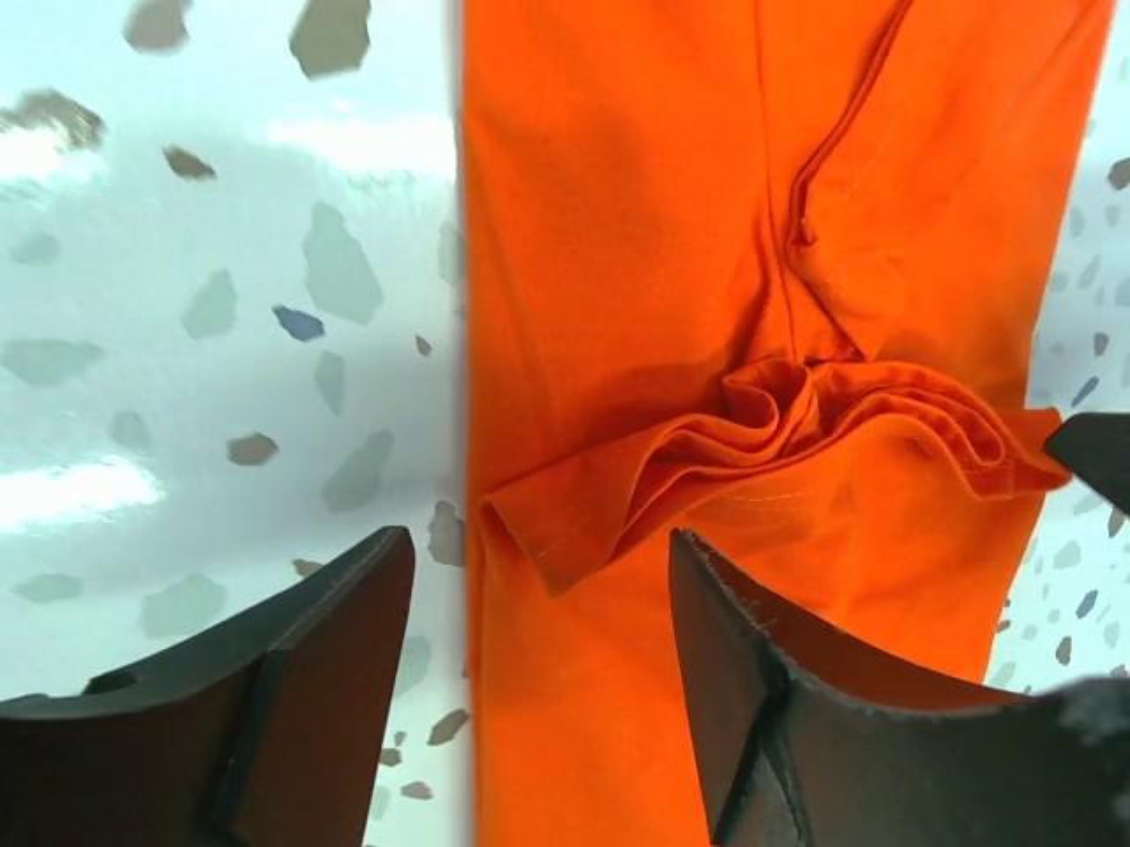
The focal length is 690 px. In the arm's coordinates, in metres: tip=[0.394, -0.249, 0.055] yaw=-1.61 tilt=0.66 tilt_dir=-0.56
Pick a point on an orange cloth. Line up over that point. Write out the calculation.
Orange cloth: pixel (763, 221)
Spot straight below the gripper: (511, 509)
Gap right in the image ~ 0.066 m
Gap up in the image ~ 0.068 m
Image right, in the arm's axes = (cos(yaw), sin(yaw)) = (cos(-1.61), sin(-1.61)) = (-0.039, -0.999)
Image up, in the arm's axes = (-sin(yaw), cos(yaw)) = (0.999, -0.039)
Move = gap right * image right + gap up * image up = 0.066 * (-0.039, -0.999) + 0.068 * (0.999, -0.039) = (0.065, -0.069) m
New position = tip + move = (0.394, -0.249) + (0.065, -0.069) = (0.459, -0.318) m
Distance to move = sqrt(0.065**2 + (-0.069)**2) = 0.095 m
Lined up before moving (within 0.02 m)? 0.095 >= 0.02, so no
